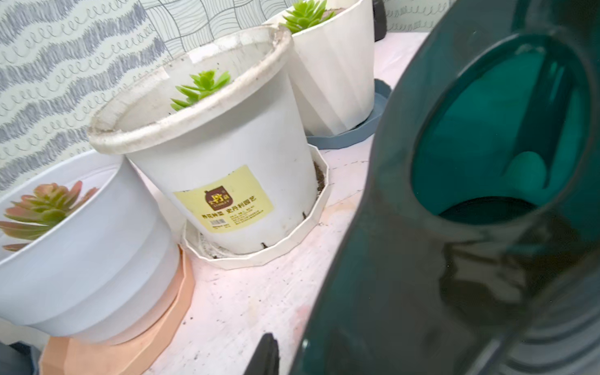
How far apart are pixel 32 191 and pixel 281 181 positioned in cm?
21.5

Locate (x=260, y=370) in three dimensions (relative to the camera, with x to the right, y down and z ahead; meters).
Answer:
(-0.011, 0.047, 0.075)

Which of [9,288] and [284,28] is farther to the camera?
[284,28]

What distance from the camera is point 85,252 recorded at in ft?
0.571

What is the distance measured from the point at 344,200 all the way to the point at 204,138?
14.5 centimetres

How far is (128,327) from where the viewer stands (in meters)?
0.216

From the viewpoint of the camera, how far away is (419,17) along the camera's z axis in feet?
1.847

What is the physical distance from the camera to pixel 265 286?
22.9 centimetres

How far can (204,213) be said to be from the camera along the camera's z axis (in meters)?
0.216

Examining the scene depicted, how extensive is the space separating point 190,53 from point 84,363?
0.905 feet

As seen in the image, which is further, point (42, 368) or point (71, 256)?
point (42, 368)

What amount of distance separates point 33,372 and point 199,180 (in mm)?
215

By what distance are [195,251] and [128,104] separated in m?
0.139

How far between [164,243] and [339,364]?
21.4 cm

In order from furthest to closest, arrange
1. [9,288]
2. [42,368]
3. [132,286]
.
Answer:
1. [42,368]
2. [132,286]
3. [9,288]

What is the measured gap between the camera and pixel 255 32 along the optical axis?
0.254m

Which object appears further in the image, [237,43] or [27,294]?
[237,43]

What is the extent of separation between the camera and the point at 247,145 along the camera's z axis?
7.45 inches

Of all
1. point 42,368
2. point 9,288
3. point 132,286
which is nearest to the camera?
point 9,288

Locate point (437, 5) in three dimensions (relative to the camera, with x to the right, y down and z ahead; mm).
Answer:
(263, -325, 523)

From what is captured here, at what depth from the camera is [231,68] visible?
0.285 meters

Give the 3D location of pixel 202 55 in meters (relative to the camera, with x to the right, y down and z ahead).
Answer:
(-0.099, -0.125, 0.283)

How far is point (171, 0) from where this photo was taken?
0.547m
